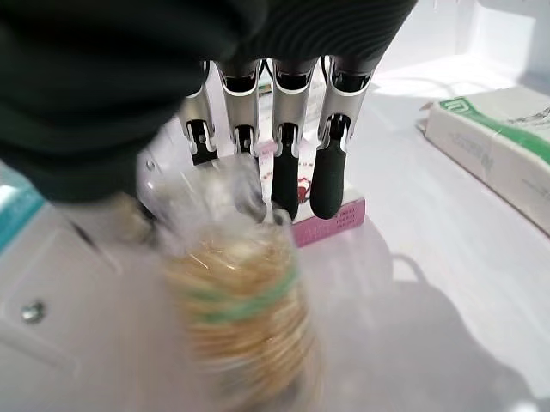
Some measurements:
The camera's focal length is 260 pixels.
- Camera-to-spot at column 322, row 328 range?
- 6.4 inches
